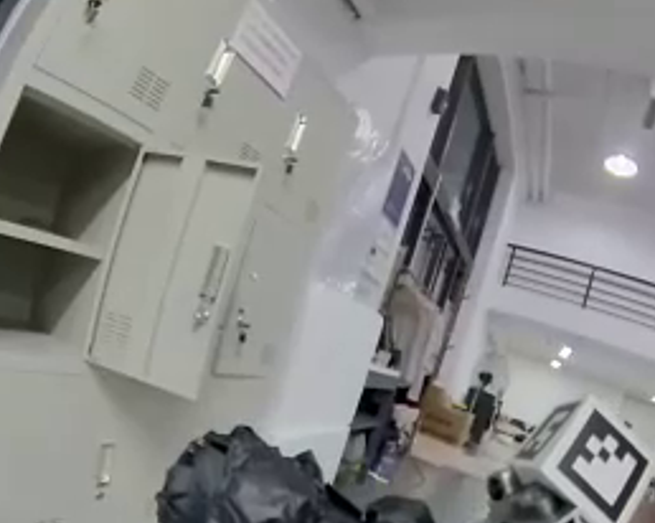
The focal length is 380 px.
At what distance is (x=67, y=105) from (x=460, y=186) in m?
4.935

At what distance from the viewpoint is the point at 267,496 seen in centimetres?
18.3

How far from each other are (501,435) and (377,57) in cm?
545.0

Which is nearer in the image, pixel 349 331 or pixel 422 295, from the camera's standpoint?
pixel 349 331

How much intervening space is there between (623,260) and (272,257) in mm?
7047

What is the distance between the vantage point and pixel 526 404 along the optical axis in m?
5.777

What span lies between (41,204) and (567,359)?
23.192 feet

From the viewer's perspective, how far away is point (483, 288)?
5.847 m

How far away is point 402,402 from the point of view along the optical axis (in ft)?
9.470

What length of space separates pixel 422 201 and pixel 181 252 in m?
3.436

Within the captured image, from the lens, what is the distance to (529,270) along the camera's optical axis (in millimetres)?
6478

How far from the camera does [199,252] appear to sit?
0.678 metres

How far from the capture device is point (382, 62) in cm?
230.4

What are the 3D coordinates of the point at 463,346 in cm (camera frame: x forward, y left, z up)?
(538.9, -200.5, -116.4)

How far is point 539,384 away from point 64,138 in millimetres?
6921

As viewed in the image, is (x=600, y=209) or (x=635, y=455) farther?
(x=600, y=209)

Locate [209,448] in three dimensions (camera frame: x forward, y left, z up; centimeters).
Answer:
(20.7, 7.4, -10.9)

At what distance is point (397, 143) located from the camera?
260.2cm

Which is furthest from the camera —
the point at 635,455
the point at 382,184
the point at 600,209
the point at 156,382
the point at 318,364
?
the point at 600,209

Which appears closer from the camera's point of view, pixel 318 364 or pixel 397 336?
pixel 318 364

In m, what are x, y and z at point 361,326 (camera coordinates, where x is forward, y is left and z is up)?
(1.533, -0.138, -0.254)

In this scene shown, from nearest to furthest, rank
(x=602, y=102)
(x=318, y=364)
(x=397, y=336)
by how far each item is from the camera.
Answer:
(x=318, y=364) < (x=397, y=336) < (x=602, y=102)

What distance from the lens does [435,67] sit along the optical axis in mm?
2938
